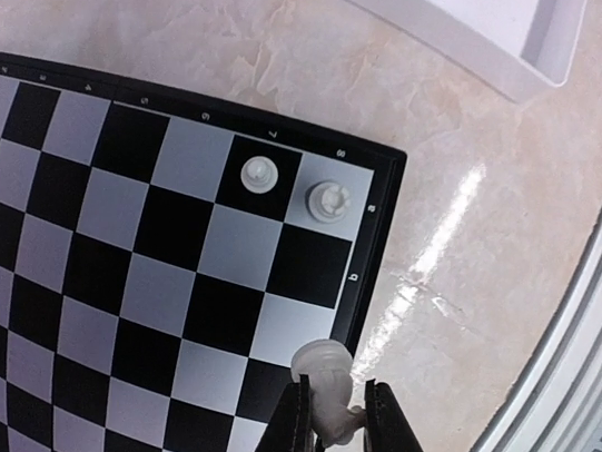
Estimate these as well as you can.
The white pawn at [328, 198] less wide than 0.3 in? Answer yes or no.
no
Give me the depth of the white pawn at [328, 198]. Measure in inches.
6.6
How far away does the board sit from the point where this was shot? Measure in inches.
6.3
